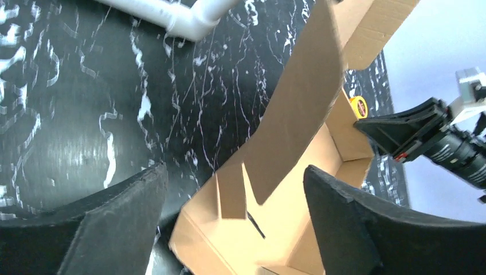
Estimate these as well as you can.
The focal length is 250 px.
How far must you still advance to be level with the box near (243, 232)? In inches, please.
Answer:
1.3
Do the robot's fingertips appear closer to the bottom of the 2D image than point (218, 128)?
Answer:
yes
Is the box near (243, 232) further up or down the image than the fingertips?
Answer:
down
